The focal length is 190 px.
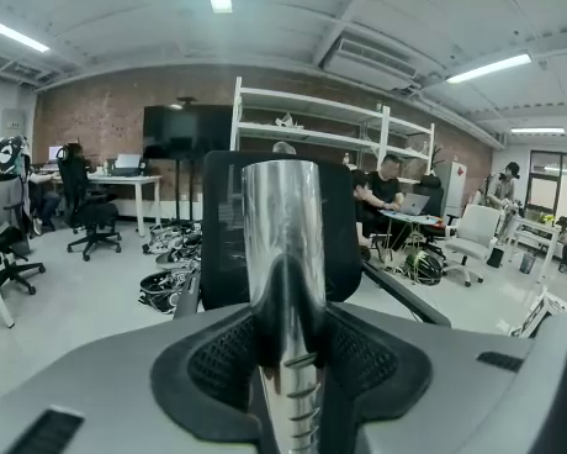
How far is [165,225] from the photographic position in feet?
8.471

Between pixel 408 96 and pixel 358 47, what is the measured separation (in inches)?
66.17

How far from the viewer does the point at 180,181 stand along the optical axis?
266.9cm

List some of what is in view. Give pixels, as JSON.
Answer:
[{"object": "chrome vacuum wand", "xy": [282, 233]}]

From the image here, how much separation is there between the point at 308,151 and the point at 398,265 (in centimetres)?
219.0

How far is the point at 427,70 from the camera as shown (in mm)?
2117

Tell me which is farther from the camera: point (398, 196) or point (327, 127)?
point (327, 127)

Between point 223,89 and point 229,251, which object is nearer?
point 229,251

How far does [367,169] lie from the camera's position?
3.142 meters

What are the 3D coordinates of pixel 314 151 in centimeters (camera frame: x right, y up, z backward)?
(52.2, 126.5, -294.5)

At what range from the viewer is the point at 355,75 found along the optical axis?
2.463 meters

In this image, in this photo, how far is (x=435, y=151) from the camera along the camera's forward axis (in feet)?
9.881

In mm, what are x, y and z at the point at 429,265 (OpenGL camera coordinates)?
(1654, -468, -1795)

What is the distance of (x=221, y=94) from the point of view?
252.1 cm

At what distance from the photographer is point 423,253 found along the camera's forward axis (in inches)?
74.54

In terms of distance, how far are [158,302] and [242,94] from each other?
2450 millimetres

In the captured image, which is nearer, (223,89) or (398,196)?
(398,196)

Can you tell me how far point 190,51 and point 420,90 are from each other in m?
4.151
